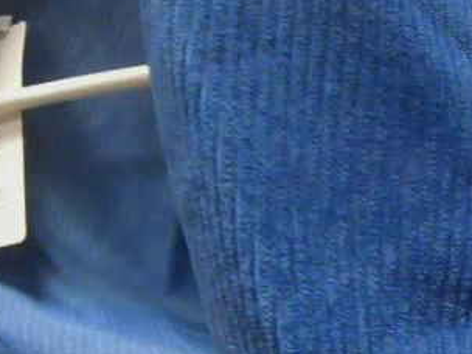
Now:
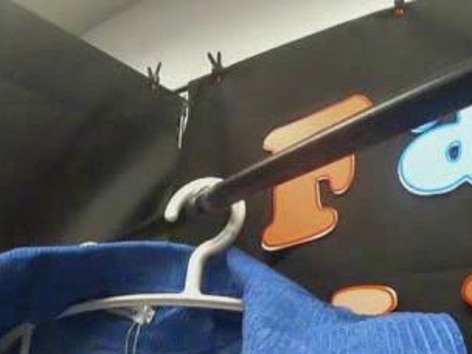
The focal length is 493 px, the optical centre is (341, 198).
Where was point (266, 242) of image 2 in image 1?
out of view
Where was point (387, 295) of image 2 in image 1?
hidden
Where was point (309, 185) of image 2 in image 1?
out of view
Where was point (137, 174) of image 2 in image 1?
out of view
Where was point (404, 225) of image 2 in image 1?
out of view
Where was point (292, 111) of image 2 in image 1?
out of view
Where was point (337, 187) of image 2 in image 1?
out of view
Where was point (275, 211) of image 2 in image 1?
out of view
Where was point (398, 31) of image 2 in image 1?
out of view
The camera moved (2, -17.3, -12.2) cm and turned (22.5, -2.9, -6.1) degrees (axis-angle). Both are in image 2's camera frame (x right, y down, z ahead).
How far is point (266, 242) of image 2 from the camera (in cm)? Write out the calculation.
In image 1: out of view, so can't triangulate
Depth ≈ 94.0 cm
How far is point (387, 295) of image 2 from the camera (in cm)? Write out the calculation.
In image 1: hidden, so can't triangulate
Depth ≈ 75.7 cm
